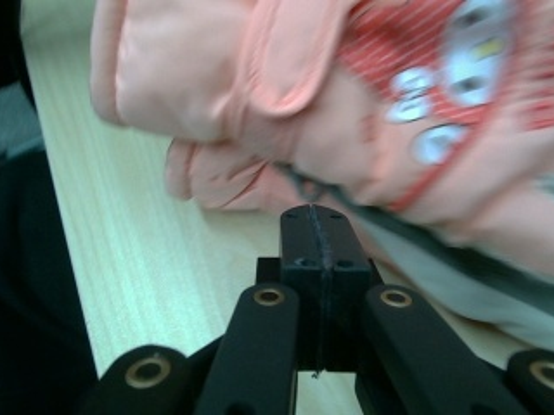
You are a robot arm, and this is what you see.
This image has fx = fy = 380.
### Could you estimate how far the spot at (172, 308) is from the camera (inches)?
6.2

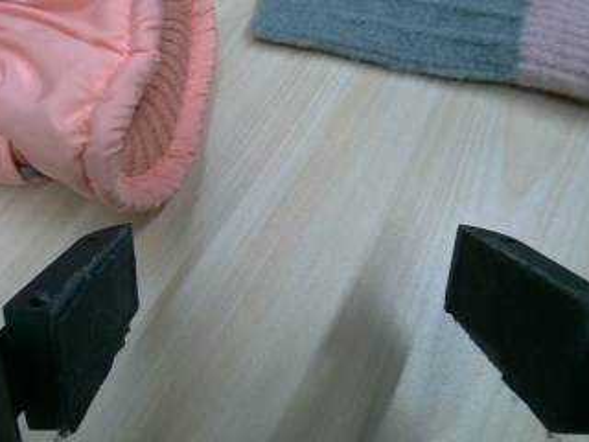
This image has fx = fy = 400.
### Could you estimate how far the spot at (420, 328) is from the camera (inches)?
4.7

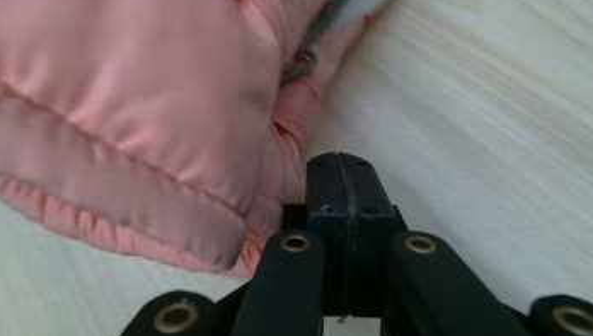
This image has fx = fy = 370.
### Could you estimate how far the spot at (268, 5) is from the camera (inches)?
3.2

